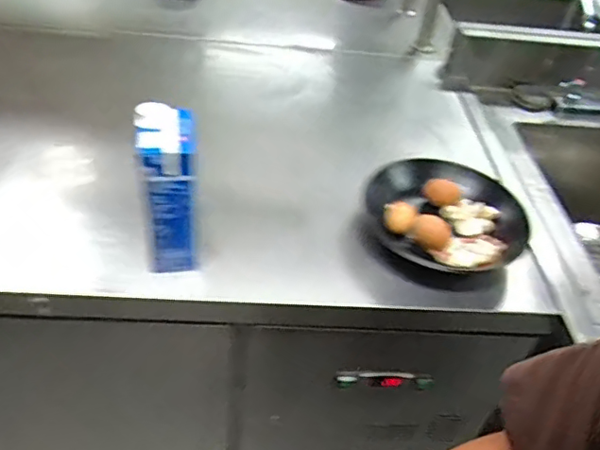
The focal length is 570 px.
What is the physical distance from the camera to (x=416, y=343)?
2.631ft

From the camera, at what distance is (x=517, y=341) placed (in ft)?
2.633

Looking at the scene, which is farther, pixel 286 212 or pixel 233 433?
pixel 233 433

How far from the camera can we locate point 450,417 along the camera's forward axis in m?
0.943

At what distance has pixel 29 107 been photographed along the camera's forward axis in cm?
107.9

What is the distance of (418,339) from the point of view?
79.5 centimetres

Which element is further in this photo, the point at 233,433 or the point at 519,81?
the point at 519,81

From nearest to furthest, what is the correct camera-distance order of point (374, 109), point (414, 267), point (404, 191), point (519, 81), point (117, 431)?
point (414, 267), point (404, 191), point (117, 431), point (374, 109), point (519, 81)

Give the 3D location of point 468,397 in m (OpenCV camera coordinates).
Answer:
(0.267, 0.274, 0.905)

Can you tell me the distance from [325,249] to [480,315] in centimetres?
22.4

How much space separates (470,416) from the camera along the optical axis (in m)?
0.936

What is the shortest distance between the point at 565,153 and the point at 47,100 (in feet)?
3.701

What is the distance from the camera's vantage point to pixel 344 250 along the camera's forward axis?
78.8 cm

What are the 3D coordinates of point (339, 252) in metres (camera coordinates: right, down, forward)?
(0.055, 0.038, 0.786)

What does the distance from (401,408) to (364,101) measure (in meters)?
0.588

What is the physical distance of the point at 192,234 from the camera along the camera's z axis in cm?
71.7

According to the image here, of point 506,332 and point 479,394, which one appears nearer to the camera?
point 506,332

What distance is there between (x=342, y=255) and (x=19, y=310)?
16.80 inches

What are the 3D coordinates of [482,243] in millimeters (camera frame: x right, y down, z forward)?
(259, 26, 810)

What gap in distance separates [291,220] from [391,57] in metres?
0.597

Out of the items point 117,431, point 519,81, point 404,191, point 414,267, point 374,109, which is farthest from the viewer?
point 519,81

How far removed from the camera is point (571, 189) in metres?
1.467

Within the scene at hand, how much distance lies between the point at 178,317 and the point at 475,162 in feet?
2.101
